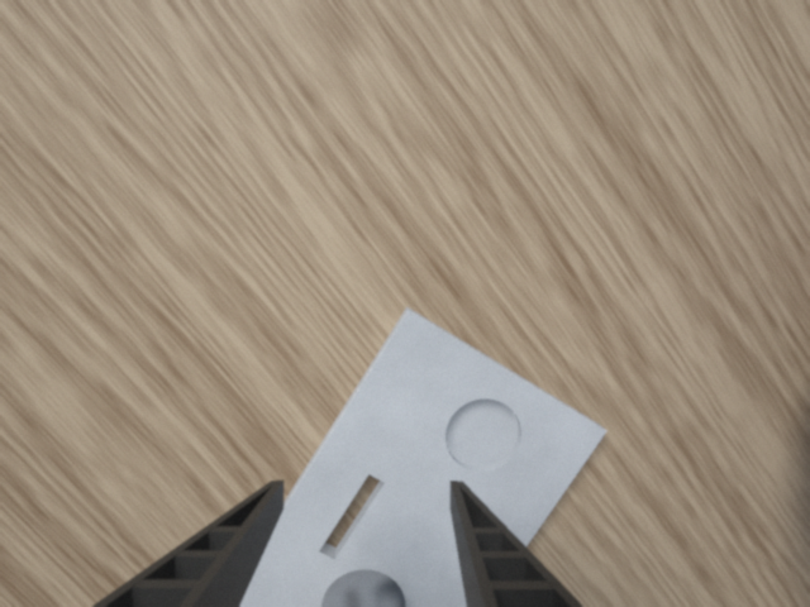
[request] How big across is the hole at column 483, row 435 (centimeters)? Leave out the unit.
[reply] 3
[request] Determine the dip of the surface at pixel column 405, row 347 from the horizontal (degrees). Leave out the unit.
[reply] 0
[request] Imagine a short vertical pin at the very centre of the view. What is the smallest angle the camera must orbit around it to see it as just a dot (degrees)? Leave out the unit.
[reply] 9
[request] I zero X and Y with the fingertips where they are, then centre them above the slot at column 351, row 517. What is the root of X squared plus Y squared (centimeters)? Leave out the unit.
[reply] 6
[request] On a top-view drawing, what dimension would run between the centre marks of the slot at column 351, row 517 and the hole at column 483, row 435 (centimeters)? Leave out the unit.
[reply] 7
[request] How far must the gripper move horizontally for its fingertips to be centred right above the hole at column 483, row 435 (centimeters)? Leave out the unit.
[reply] 5
